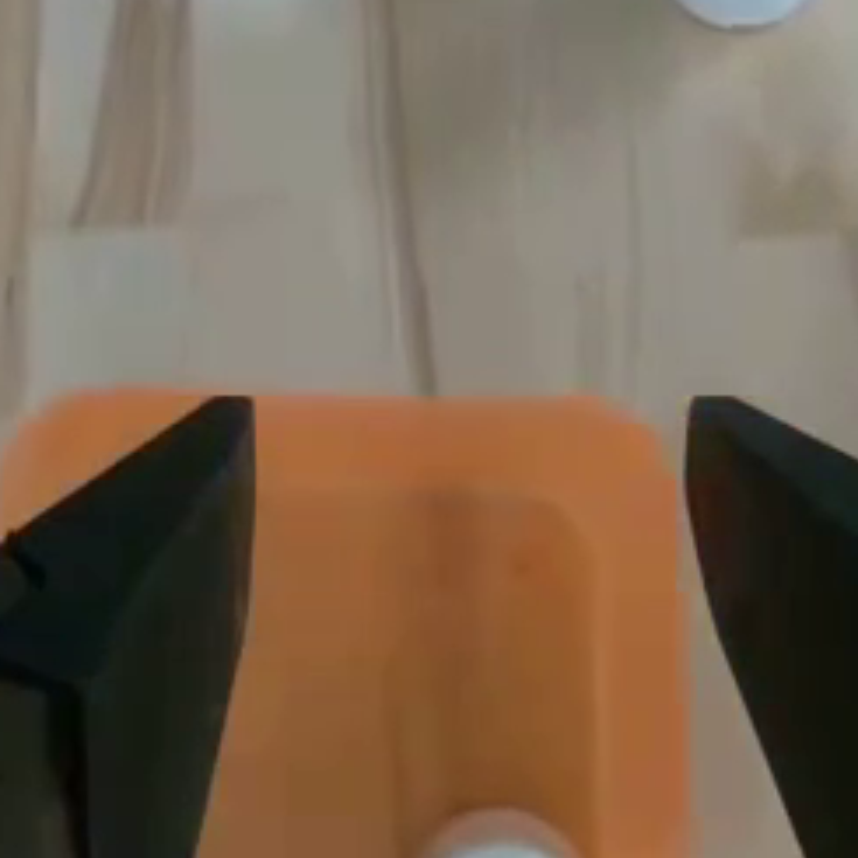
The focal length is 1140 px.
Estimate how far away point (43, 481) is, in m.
0.27
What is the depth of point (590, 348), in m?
0.28
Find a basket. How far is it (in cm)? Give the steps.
Pixel: (323, 513)
Opposite edges: (443, 400), (443, 824)
Size in the image = 824 − 400 = 424 px
Physical size ≈ 9.4 cm
Depth = focal length × physical size / size in the image = 1140 × 9.4 / 424 = 25.3 cm
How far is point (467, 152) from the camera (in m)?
0.30
